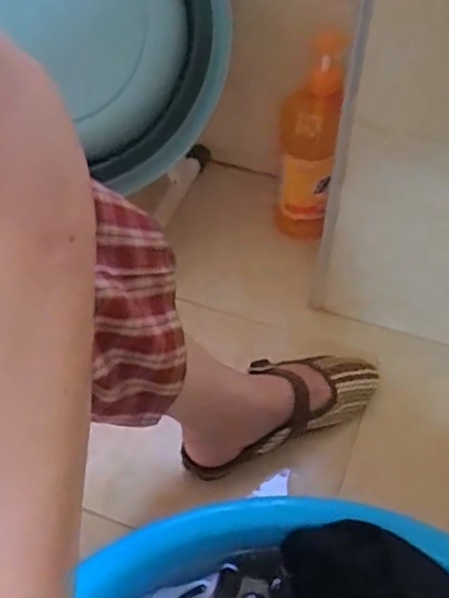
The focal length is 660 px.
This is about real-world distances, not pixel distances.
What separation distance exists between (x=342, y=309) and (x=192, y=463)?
0.286 m

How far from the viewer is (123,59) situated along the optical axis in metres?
0.779

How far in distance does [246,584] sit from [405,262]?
1.333 ft

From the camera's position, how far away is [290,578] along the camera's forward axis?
48.7 cm

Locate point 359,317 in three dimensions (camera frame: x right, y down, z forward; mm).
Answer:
(171, 23, 835)

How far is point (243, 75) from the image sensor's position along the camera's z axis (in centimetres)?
96.4

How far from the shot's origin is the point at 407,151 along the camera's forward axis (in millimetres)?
650

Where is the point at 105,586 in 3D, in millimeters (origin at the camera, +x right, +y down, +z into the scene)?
(-90, 218, 495)

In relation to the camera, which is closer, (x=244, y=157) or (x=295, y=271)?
(x=295, y=271)

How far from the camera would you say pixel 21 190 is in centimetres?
22.3

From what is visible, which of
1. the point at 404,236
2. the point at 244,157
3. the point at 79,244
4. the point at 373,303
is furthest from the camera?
the point at 244,157

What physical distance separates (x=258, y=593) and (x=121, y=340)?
0.216m

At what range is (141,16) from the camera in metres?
0.717

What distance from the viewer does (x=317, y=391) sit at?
2.319 feet

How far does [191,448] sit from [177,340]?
0.547 ft

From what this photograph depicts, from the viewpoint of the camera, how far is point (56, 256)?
0.227 m

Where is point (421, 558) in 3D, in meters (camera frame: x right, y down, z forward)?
(0.145, 0.191, 0.484)

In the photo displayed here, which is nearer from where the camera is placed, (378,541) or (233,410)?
(378,541)

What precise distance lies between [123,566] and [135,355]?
162mm

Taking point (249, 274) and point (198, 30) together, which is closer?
point (198, 30)

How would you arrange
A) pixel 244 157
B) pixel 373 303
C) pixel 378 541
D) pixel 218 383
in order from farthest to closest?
pixel 244 157
pixel 373 303
pixel 218 383
pixel 378 541

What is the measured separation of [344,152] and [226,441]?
13.05 inches

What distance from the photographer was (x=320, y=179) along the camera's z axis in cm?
85.0
